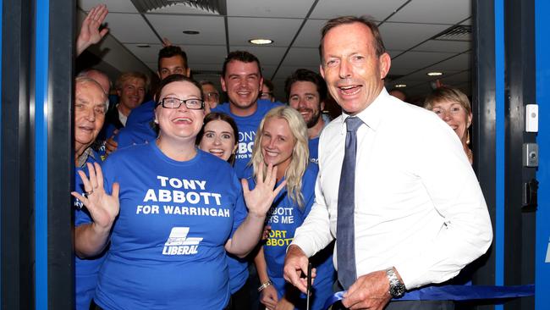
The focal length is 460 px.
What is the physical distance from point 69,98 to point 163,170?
18.7 inches

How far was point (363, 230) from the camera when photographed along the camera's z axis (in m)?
1.50

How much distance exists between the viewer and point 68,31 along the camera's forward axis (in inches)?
57.0

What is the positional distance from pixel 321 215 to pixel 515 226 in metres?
0.69

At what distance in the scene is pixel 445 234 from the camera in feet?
4.42

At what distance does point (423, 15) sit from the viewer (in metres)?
4.62

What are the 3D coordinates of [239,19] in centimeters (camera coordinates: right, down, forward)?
(-38, -142, 483)

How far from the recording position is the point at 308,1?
4.14m

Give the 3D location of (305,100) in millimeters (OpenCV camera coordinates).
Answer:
(231, -408, 3441)

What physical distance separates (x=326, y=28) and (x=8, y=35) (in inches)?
40.6

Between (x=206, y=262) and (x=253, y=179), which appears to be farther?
(x=253, y=179)

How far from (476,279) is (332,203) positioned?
58cm

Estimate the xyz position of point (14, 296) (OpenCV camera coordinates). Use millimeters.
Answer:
(-791, 431, 1400)

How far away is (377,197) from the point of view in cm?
146

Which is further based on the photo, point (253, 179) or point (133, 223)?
point (253, 179)

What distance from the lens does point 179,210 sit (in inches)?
67.5

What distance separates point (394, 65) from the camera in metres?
7.75

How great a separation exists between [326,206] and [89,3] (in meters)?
3.42

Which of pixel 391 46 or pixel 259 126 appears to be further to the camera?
pixel 391 46

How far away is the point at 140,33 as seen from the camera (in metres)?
5.46

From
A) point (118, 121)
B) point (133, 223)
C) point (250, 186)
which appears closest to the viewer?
point (133, 223)

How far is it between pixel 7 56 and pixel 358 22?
113 cm

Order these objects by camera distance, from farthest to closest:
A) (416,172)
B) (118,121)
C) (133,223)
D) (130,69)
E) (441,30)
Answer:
1. (130,69)
2. (441,30)
3. (118,121)
4. (133,223)
5. (416,172)
